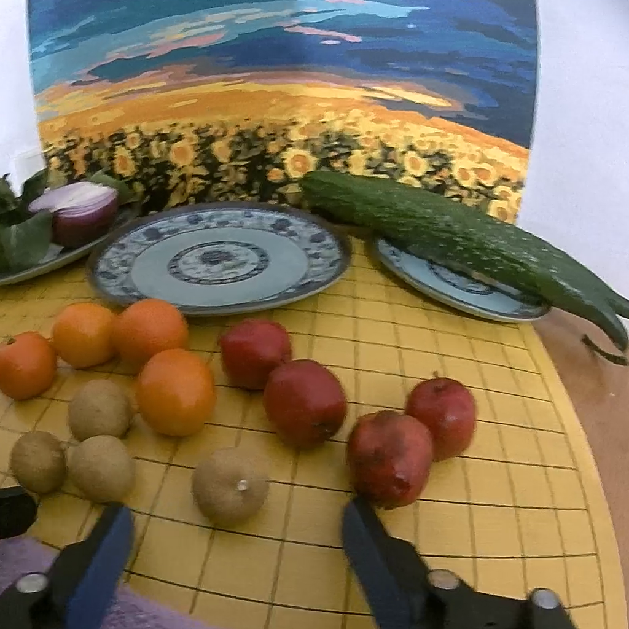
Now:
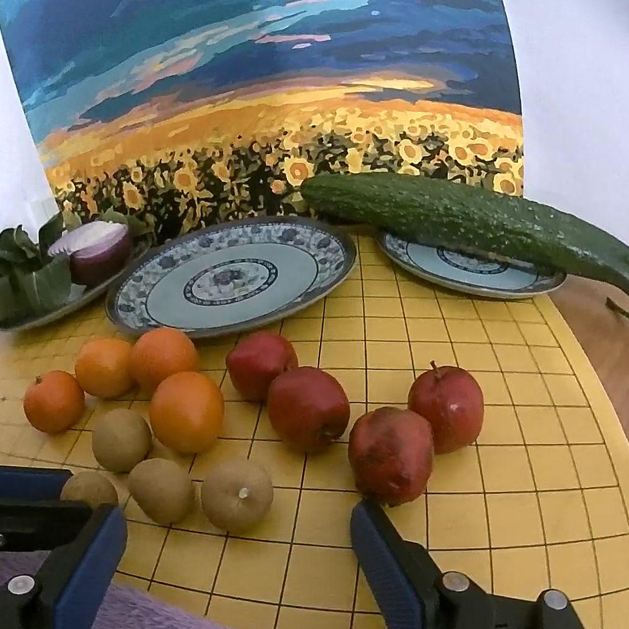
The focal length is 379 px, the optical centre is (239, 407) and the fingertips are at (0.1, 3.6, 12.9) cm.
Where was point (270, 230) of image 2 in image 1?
[262, 217]
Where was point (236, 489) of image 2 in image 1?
[232, 481]
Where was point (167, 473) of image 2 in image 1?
[149, 456]
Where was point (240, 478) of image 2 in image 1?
[236, 469]
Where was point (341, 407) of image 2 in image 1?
[339, 405]
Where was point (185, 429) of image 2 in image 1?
[176, 411]
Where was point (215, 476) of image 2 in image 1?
[207, 464]
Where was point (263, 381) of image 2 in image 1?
[261, 370]
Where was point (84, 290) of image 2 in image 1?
[61, 251]
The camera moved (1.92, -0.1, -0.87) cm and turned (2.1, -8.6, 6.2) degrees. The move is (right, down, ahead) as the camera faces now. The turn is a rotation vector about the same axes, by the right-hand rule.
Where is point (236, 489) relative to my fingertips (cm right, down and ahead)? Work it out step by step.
Match in image 1: (232, 481)
Lens distortion: small
Without the rotation = (232, 481) rotated by (-2.1, 8.6, -6.2) degrees = (298, 494)
Parallax in x = 298 − 236 = 62 px
Pixels from centre = 298 − 239 = 59 px
Depth = (focal length × move right − pixels from centre × move ahead) / parallax = (379 × 1.92 − 59 × (-0.87)) / 62 = (727.68 − (-51.33)) / 62 = 779.01 / 62 = 12.6 cm
Right of the camera = (x − centre x) × depth / focal length = (236 − 239) × 12.6 / 379 = -0.1 cm
Down from the camera = (y − centre y) × depth / focal length = (489 − 407) × 12.6 / 379 = 2.7 cm
From the fingertips = (right, down, depth) − fingertips = (-0.1, 2.7, 12.6) − (0.1, 3.6, 12.9) = (-0.2, -0.9, -0.3) cm
If I closed now, would that point be between the fingertips? yes
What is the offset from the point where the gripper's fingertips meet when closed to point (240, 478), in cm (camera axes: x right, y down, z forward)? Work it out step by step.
Match in image 1: (236, 469)
Lens distortion: small
Without the rotation = (236, 469) rotated by (-2.1, 8.6, -6.2) degrees = (301, 481)
Parallax in x = 301 − 240 = 61 px
Pixels from centre = 301 − 239 = 62 px
Depth = (focal length × move right − pixels from centre × move ahead) / parallax = (379 × 1.92 − 62 × (-0.87)) / 61 = (727.68 − (-53.94)) / 61 = 781.62 / 61 = 12.8 cm
Right of the camera = (x − centre x) × depth / focal length = (240 − 239) × 12.8 / 379 = 0.0 cm
Down from the camera = (y − centre y) × depth / focal length = (478 − 407) × 12.8 / 379 = 2.4 cm
From the fingertips = (right, down, depth) − fingertips = (0.0, 2.4, 12.8) − (0.1, 3.6, 12.9) = (-0.1, -1.2, -0.1) cm
If I closed now, would that point be between the fingertips? maybe
